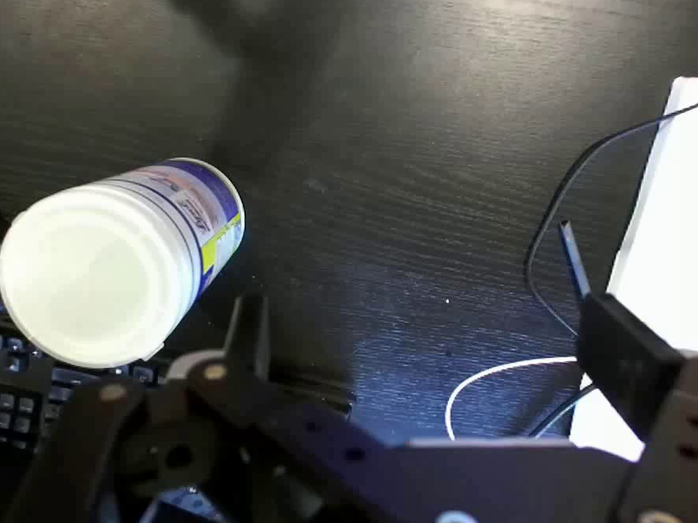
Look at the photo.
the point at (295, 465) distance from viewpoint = 8.5 cm
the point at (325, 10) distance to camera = 48.2 cm
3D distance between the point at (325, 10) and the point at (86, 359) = 33.5 cm
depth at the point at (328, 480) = 8.0 cm
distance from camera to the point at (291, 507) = 10.1 cm
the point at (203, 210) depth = 40.2 cm
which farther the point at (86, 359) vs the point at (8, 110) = The point at (8, 110)
